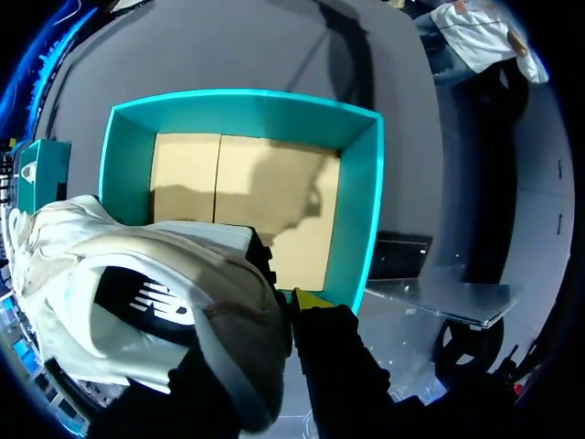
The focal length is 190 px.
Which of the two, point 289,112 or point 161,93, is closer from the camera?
point 289,112

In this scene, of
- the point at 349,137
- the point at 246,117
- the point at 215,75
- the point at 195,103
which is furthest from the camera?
the point at 215,75

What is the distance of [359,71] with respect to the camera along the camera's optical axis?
0.307m

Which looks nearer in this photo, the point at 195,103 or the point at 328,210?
the point at 195,103

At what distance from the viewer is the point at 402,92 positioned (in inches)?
12.54

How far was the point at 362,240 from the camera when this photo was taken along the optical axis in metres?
0.227

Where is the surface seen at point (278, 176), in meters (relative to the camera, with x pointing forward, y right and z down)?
(0.325, -0.014, -0.072)

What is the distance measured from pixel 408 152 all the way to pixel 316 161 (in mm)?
212

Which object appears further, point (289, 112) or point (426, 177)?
point (426, 177)

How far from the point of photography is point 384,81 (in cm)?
31.3

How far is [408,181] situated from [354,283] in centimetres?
26.1

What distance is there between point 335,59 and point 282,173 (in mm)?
287

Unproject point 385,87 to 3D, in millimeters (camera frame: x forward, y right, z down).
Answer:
(315, 219, -292)

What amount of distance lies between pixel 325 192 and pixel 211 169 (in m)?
0.205

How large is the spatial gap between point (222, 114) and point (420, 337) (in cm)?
75.0

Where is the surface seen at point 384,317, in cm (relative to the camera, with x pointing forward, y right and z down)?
(38.4, 23.8, 24.1)

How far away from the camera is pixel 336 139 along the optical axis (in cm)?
28.0

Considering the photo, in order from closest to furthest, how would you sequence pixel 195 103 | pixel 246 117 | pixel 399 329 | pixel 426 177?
pixel 195 103, pixel 246 117, pixel 426 177, pixel 399 329

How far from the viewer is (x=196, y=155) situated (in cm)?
30.8

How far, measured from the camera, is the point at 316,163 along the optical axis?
1.069ft

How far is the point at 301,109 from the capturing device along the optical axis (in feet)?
0.666

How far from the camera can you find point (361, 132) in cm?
23.6

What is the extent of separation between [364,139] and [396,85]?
0.265 meters
